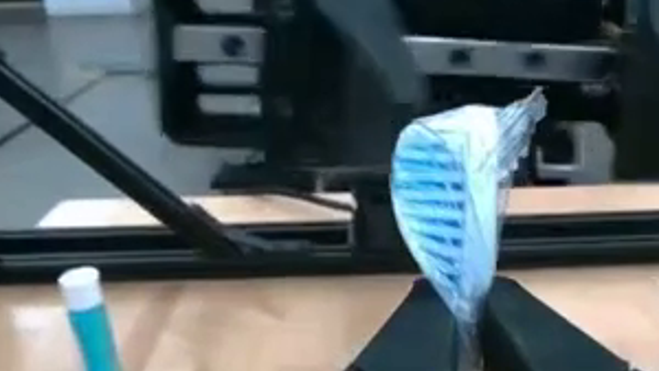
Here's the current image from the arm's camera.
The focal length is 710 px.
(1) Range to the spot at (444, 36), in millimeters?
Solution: The depth is 201 mm.
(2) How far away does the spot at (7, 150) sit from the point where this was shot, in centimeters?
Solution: The camera is 345.6 cm from the spot at (7, 150).
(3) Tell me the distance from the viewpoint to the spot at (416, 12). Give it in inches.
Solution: Maybe 7.8 in.
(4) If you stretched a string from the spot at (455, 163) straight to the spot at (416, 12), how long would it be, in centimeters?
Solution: It comes to 10.9 cm.
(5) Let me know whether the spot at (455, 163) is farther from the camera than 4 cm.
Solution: yes
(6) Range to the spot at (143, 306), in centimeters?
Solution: About 59.5 cm from the camera.
